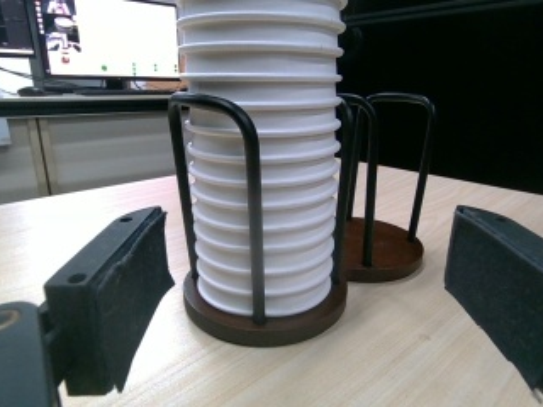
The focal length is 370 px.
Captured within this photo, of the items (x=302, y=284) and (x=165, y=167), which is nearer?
(x=302, y=284)

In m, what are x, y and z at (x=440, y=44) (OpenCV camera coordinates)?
(0.559, -0.526, 1.215)

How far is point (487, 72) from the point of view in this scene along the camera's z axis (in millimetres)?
1112

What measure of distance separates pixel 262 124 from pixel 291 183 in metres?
0.032

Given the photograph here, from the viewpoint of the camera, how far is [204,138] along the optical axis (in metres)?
0.186

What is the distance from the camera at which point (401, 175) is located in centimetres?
58.1

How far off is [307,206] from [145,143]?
60.51 inches

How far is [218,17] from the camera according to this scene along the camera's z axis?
0.161 m

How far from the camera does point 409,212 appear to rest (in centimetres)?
42.3

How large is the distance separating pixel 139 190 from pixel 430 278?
37.8cm

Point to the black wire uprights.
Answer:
[253, 204]

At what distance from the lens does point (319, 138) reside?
18.8 centimetres

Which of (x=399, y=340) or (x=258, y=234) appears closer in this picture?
(x=258, y=234)

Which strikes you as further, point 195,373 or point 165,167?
point 165,167

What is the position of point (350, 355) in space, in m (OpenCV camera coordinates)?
(0.042, 0.081, 0.196)

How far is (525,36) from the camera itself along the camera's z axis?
40.26 inches

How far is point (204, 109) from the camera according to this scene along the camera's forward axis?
0.166 meters

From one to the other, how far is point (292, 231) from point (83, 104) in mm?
1054
